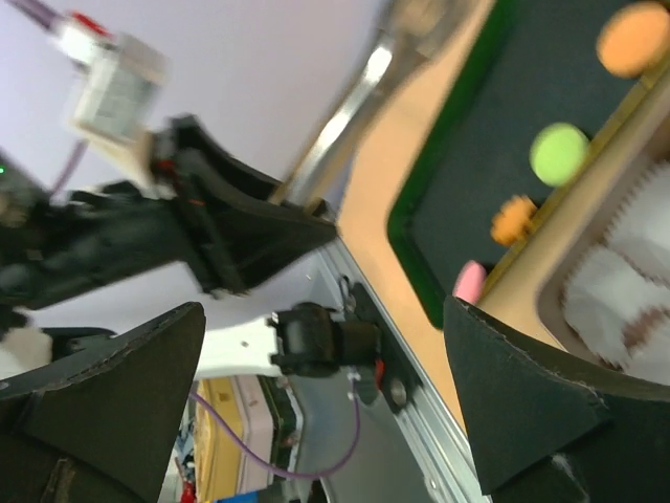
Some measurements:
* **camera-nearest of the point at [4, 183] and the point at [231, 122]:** point at [4, 183]
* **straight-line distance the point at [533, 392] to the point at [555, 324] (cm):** 21.2
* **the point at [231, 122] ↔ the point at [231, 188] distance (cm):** 41.5
